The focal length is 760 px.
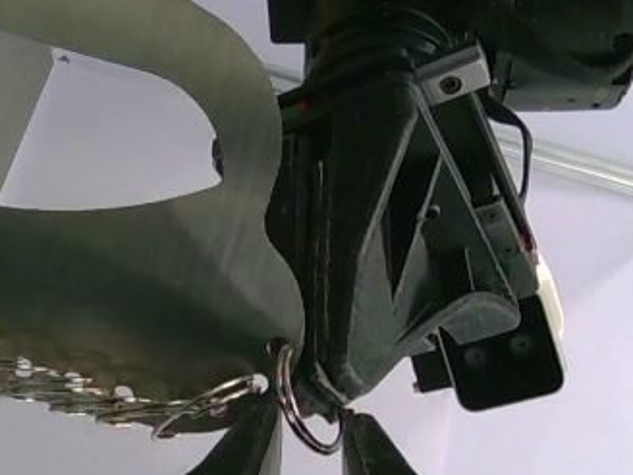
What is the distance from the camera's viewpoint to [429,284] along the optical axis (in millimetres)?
210

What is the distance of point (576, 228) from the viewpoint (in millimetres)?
1031

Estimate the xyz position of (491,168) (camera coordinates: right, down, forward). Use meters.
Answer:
(0.053, -0.020, 0.232)

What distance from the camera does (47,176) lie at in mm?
929

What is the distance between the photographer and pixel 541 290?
27.8 centimetres

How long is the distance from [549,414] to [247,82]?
2.865 ft

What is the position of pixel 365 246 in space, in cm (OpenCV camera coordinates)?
(1.1, 0.2, 16.8)

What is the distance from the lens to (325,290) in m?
0.162

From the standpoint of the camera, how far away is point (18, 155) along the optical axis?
0.933m

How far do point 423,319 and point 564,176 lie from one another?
0.930 m

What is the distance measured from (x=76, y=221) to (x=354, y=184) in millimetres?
68

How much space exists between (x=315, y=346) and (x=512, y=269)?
0.372ft

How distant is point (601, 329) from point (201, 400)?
3.065 ft

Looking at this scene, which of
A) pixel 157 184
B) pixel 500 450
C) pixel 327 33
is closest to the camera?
pixel 327 33

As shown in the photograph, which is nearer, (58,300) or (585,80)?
(58,300)

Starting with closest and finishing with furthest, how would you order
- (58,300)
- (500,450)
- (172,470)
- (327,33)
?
(58,300) → (327,33) → (172,470) → (500,450)

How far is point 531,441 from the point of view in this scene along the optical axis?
900mm

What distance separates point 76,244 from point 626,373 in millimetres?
952

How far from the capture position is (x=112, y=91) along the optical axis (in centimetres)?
99.8

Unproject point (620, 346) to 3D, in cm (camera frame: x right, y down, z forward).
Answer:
(39.6, 14.2, 97.2)

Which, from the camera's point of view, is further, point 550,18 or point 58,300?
point 550,18

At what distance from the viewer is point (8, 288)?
0.135 metres

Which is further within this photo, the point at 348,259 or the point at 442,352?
the point at 442,352
